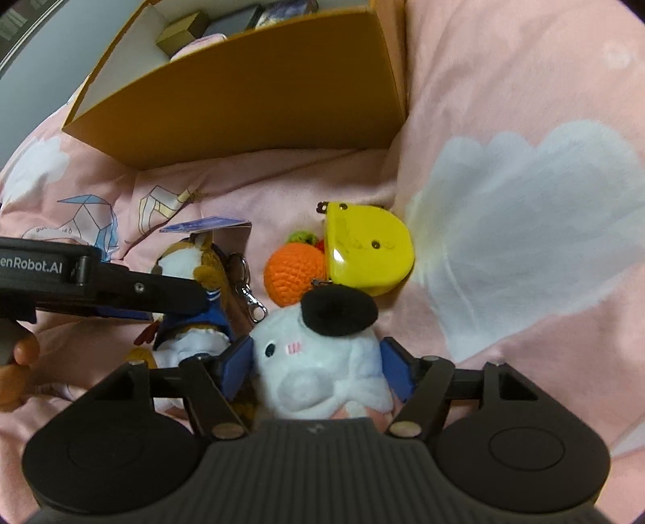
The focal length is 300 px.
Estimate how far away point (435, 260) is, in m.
0.14
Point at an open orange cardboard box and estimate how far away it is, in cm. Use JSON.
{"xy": [250, 89], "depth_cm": 14.8}
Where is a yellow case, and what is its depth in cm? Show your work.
Location: (367, 250)
Edge pixels: (361, 205), (375, 296)
Apparent size = sqrt((375 - 361)^2 + (296 - 205)^2) = 92 px
Real size ≈ 5.1 cm
Depth = focal length * real size / apparent size = 300 * 5.1 / 92 = 16.6 cm
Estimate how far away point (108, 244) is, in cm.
26.4
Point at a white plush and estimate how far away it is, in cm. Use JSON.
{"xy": [319, 363], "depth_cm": 12.7}
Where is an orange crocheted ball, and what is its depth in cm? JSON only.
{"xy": [292, 274], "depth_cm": 16.3}
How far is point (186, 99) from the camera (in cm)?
15.8
